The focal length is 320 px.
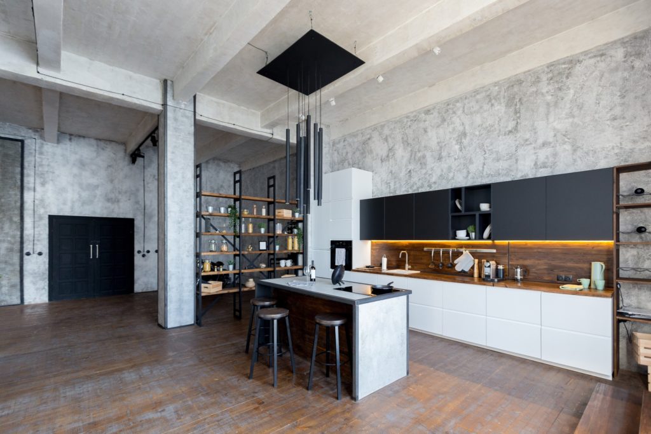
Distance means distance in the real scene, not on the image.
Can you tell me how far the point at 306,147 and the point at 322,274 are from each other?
3.52 meters

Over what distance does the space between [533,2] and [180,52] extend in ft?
14.6

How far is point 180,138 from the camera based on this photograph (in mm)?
5535

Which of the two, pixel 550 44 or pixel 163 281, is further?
pixel 163 281

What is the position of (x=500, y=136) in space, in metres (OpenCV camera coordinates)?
(2.55, -1.17, 4.73)

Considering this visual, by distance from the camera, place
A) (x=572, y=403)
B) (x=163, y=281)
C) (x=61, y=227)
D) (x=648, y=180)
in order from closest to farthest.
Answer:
(x=572, y=403) < (x=648, y=180) < (x=163, y=281) < (x=61, y=227)

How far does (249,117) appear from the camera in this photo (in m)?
6.68

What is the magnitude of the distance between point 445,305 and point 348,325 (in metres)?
1.93

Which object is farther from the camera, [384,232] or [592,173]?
[384,232]

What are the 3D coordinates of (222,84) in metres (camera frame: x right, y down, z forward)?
(-1.77, -2.28, 5.59)

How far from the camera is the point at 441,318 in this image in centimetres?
471

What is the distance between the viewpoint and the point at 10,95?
602 centimetres

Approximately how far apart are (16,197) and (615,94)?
36.3 ft

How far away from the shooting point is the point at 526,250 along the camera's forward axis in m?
4.46

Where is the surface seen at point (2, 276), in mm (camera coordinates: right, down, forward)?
(-7115, 1318, 7148)

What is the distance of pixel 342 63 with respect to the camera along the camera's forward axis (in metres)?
4.37

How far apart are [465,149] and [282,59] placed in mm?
3073

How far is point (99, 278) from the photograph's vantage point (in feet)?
27.7

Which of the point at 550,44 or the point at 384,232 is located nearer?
the point at 550,44

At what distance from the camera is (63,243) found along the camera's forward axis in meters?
7.98

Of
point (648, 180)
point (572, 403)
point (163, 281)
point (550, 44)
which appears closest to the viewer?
point (572, 403)

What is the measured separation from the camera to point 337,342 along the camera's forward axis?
3043 millimetres

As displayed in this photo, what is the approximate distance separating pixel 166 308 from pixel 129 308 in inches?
93.2
